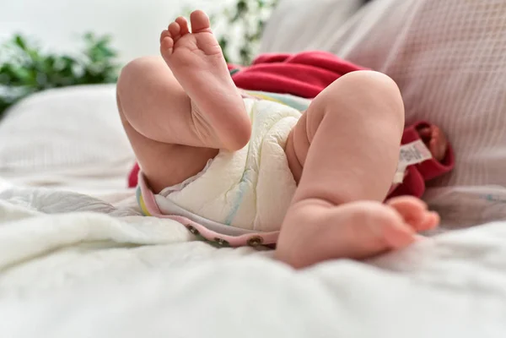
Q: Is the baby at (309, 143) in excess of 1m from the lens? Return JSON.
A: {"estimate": false}
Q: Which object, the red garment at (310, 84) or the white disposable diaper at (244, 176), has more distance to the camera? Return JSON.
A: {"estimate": "red garment"}
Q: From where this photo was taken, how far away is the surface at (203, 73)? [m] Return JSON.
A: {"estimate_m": 0.499}
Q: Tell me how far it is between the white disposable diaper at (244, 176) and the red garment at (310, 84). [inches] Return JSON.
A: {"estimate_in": 6.3}
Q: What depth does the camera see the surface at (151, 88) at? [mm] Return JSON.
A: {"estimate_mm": 531}
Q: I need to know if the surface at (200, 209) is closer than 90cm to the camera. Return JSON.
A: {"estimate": true}
